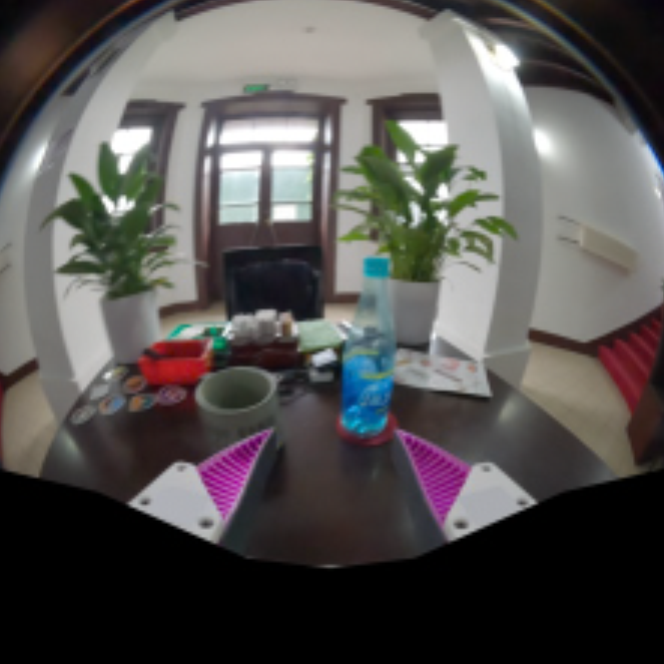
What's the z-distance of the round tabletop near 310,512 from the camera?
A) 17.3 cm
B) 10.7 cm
A
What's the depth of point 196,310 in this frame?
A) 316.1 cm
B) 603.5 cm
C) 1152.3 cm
A
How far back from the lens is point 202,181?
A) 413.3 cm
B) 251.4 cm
B
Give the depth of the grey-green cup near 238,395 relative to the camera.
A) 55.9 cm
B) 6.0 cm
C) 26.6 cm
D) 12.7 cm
C
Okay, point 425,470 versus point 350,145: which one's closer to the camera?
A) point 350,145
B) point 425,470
B
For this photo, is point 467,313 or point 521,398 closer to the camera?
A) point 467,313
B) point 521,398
B
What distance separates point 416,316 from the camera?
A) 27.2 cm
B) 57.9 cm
B
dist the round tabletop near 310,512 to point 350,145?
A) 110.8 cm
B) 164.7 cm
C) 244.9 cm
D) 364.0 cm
D
